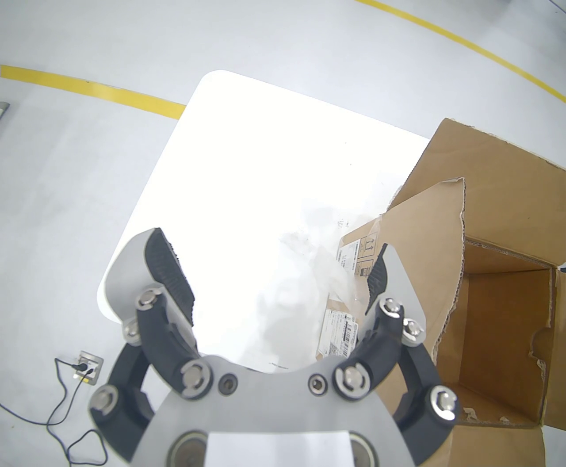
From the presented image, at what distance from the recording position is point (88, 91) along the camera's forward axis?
112.5 centimetres

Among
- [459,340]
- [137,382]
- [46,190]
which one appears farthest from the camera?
[46,190]

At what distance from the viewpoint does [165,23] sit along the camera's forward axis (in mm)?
1256

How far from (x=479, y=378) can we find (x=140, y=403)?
0.539 m

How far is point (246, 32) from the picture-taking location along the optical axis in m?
1.291

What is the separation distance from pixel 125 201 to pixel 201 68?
0.905 metres

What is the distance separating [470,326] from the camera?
40.1 cm

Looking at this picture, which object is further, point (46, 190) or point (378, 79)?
point (378, 79)

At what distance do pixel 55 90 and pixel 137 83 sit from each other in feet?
1.638

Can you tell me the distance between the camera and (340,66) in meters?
1.305

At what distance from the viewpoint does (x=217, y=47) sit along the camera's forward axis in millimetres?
1250

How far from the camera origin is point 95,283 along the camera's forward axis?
3.087ft

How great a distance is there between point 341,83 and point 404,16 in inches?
38.60

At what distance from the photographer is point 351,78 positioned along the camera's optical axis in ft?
4.249

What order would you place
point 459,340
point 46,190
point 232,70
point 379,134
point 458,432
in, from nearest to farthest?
point 458,432 → point 459,340 → point 379,134 → point 46,190 → point 232,70

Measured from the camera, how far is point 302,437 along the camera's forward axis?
48 mm

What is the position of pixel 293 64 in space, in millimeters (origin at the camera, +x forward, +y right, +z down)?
(1274, 115, -1066)

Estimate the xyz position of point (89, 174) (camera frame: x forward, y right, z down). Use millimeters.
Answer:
(1037, -959, -316)

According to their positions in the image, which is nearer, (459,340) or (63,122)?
(459,340)

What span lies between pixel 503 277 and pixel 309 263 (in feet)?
1.180

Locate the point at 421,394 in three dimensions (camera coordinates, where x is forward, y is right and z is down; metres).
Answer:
(0.068, 0.050, 0.055)

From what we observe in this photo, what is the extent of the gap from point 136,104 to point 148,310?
149.3 centimetres

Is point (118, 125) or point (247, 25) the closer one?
point (118, 125)
